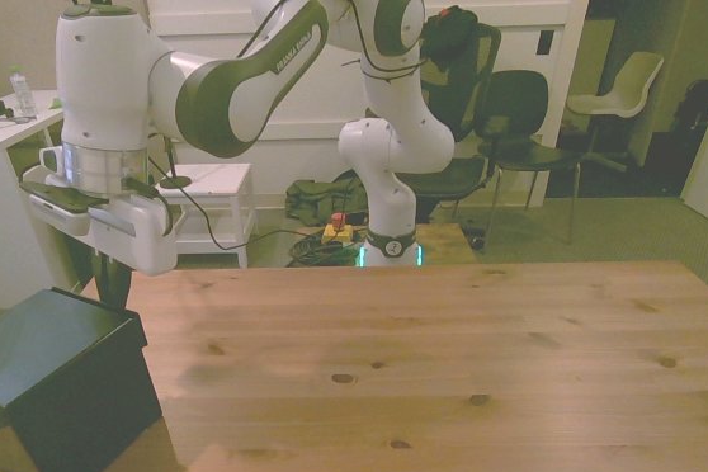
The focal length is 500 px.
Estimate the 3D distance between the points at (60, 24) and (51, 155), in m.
0.135
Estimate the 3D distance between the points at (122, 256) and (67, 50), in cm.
20.5
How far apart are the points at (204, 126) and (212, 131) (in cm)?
0.9
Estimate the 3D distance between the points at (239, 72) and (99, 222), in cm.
22.5
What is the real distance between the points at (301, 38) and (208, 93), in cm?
15.9
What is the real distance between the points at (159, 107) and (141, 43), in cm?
6.2
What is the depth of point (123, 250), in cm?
54.7
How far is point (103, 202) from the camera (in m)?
0.538
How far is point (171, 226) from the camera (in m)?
0.535
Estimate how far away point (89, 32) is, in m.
0.458
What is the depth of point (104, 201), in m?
0.537
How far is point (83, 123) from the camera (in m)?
0.493
